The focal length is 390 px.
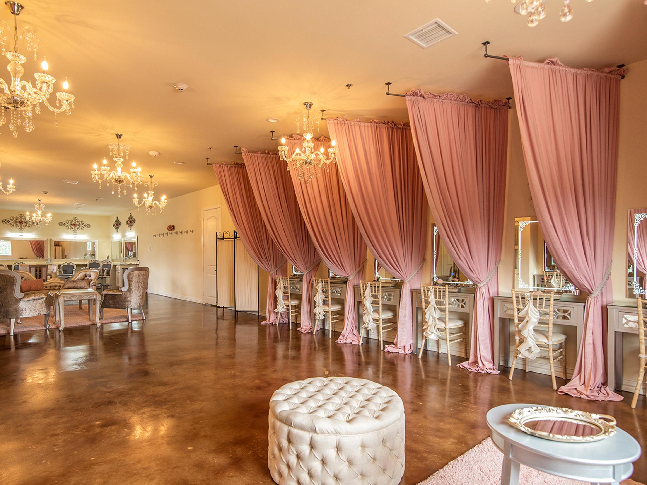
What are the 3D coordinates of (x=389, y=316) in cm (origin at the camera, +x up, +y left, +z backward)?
(-113, -100, -581)

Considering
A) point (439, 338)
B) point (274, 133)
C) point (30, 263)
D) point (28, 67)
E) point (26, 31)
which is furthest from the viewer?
point (30, 263)

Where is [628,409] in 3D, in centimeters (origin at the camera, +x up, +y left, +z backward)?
(-149, -271, -329)

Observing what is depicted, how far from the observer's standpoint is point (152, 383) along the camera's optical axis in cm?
435

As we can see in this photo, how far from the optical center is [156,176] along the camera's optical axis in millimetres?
9704

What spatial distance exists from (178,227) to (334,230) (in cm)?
801

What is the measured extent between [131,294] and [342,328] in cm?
453

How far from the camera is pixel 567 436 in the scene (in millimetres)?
1584

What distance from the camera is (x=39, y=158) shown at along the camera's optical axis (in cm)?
799

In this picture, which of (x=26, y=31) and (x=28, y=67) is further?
(x=28, y=67)

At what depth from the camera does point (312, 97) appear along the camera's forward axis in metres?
4.86

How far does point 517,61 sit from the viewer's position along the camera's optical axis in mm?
3702

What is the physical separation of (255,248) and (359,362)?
382 centimetres

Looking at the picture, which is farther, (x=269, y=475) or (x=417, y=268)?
(x=417, y=268)

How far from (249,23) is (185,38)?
0.66 metres

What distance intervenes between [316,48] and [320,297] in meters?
4.03

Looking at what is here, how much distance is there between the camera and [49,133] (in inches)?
250

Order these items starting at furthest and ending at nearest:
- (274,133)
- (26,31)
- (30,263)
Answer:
(30,263)
(274,133)
(26,31)

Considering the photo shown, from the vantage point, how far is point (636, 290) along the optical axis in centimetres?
378

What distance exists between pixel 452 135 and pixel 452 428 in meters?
3.21

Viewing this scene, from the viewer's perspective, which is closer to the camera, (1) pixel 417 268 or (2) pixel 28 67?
(2) pixel 28 67

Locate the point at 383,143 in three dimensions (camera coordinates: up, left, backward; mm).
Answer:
(1373, -836, -5402)

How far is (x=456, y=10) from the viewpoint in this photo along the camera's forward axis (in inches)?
122
